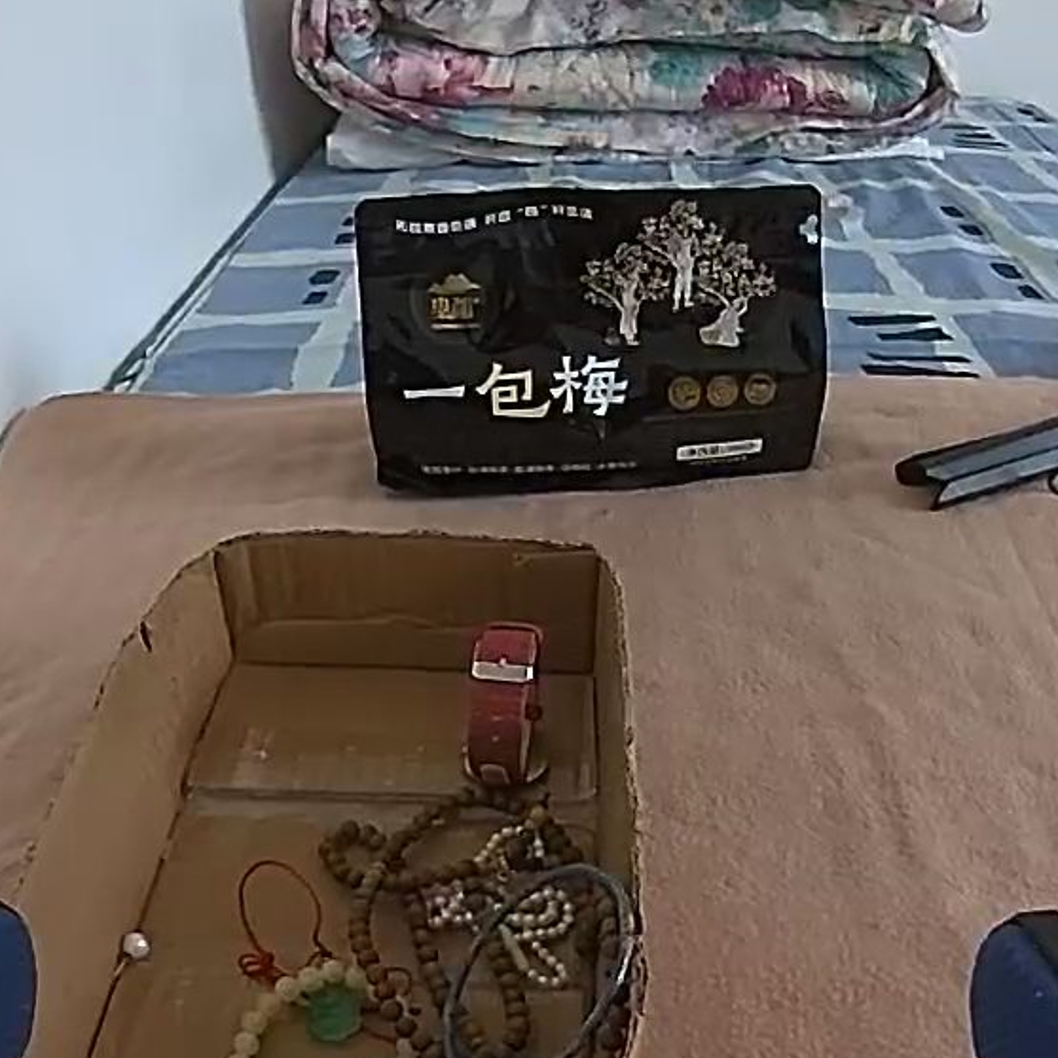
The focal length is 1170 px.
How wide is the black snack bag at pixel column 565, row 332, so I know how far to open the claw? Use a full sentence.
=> The true width of the black snack bag at pixel column 565, row 332 is 15.2 cm.
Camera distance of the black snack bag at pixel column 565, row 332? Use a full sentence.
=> The black snack bag at pixel column 565, row 332 has a depth from the camera of 57.5 cm.
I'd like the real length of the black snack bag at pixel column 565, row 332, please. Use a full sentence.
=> Measured end to end, the black snack bag at pixel column 565, row 332 is approximately 23.5 cm.
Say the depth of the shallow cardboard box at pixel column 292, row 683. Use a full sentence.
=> The camera is separated from the shallow cardboard box at pixel column 292, row 683 by 47.9 cm.
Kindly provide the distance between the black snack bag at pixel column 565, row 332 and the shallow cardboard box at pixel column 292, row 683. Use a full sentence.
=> The segment joining the black snack bag at pixel column 565, row 332 and the shallow cardboard box at pixel column 292, row 683 has a length of 22.6 cm.
